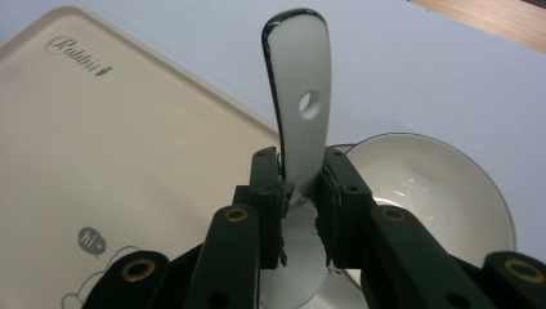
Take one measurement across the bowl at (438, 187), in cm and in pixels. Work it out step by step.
Physical size: about 11.0 cm
Edge pixels: (366, 140), (515, 243)
Size in the image = sqrt((515 - 366)^2 + (243 - 140)^2) = 181 px
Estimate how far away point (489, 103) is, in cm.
28.0
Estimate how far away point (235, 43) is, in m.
0.327
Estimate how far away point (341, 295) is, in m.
0.219
